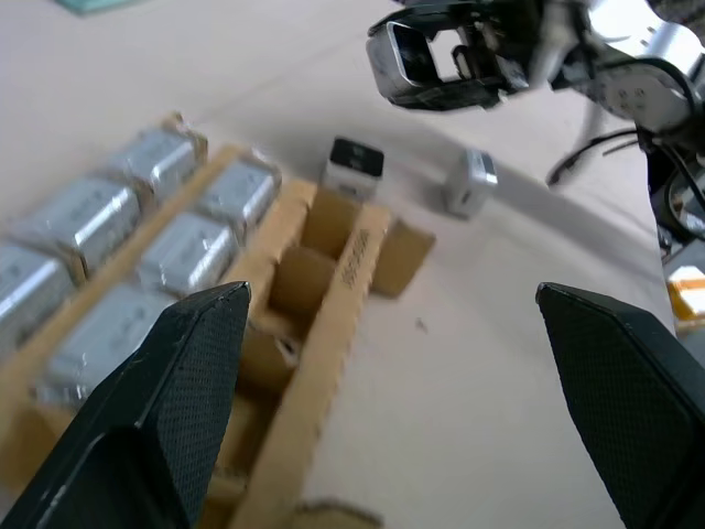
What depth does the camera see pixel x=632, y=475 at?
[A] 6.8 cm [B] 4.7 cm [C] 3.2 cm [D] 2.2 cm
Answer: [A] 6.8 cm
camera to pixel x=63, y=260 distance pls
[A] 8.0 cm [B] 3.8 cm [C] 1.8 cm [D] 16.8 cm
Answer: [D] 16.8 cm
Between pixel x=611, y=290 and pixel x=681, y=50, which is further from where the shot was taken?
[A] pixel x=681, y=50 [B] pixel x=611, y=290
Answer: [B] pixel x=611, y=290
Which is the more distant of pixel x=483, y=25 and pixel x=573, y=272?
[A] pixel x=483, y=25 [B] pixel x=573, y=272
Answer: [B] pixel x=573, y=272
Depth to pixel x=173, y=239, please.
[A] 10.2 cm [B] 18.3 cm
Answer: [B] 18.3 cm
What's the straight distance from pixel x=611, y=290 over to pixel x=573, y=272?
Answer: 3.3 cm
